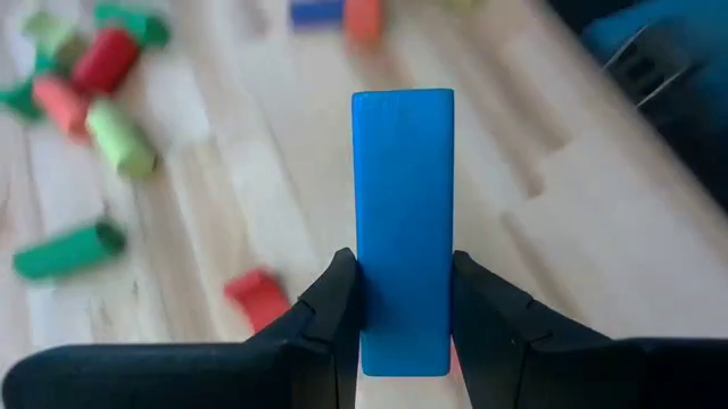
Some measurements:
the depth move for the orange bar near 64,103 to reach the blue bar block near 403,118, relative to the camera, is closer
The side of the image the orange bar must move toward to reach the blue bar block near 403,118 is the right.
